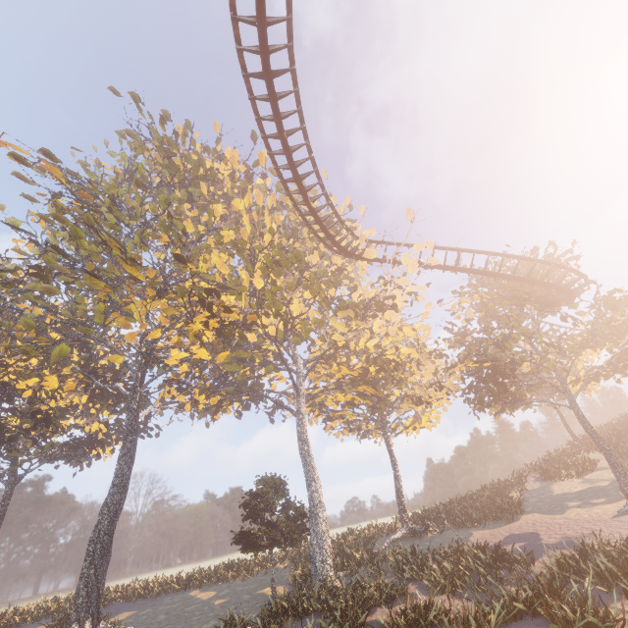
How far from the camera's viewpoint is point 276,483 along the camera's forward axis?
2073 cm

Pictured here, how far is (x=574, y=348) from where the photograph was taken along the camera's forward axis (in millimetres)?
21875

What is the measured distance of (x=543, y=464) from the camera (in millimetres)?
32406

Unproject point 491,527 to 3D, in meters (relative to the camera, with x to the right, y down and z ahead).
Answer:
(12.86, 15.49, 22.80)

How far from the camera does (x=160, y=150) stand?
96.6 ft

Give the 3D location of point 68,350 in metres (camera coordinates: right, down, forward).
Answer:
(-15.93, 2.38, 20.34)

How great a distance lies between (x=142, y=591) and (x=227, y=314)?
21831mm

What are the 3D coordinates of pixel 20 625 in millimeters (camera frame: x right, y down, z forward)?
(-19976, 21177, 21344)

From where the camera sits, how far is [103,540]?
18750mm

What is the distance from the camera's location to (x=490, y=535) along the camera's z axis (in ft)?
69.9

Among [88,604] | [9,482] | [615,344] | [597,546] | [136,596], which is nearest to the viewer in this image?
[597,546]

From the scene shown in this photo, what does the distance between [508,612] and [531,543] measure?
9.64 metres

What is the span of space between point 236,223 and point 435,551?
1024 inches

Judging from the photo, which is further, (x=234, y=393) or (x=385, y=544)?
(x=234, y=393)

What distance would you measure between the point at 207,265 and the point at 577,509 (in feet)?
97.7

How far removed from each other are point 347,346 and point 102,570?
2454 cm

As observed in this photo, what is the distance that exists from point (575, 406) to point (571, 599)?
1641 cm

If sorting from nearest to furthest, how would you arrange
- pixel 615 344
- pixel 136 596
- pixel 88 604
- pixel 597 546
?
pixel 597 546 → pixel 88 604 → pixel 615 344 → pixel 136 596

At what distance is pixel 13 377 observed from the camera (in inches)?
1293

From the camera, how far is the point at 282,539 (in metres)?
18.5

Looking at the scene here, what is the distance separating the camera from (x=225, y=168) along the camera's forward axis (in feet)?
117

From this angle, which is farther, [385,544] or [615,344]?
[385,544]

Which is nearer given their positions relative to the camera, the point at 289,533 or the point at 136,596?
the point at 289,533
